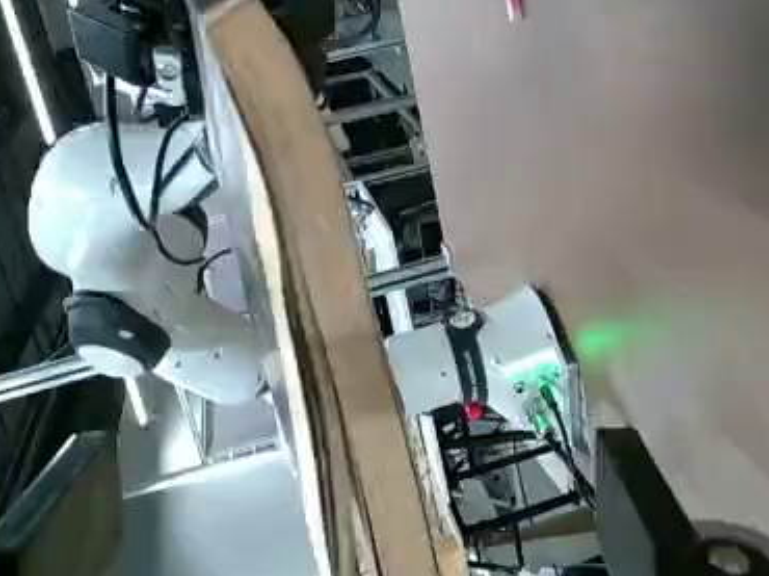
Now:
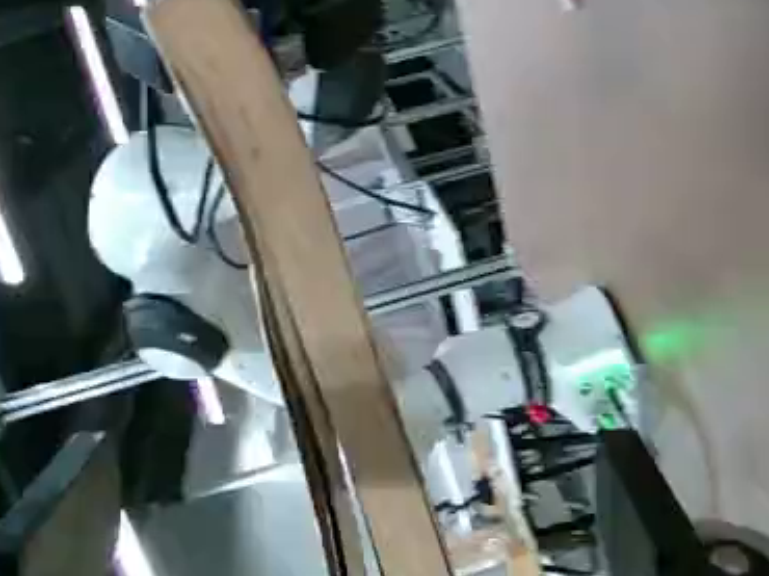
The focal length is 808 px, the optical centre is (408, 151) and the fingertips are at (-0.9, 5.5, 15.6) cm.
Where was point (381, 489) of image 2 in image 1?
[379, 468]
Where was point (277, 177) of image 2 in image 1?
[303, 172]
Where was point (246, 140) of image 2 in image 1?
[278, 135]
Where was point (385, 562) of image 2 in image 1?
[377, 533]
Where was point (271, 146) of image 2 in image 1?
[299, 142]
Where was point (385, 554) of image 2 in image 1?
[377, 525]
